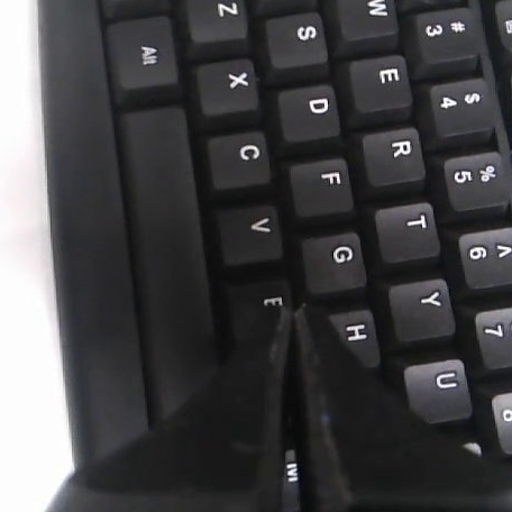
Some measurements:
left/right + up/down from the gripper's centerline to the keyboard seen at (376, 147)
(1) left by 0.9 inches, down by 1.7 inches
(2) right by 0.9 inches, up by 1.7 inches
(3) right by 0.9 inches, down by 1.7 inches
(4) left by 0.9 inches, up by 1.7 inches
(2) right by 0.9 inches, up by 1.7 inches
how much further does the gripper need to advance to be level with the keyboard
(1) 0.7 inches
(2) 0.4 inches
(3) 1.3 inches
(3) 1.3 inches
